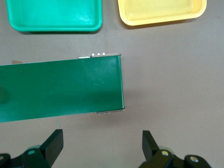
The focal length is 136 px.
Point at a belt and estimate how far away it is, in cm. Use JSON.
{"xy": [59, 89], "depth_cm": 35.8}
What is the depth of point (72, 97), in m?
0.364
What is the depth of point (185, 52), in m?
0.444
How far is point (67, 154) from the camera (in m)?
0.462
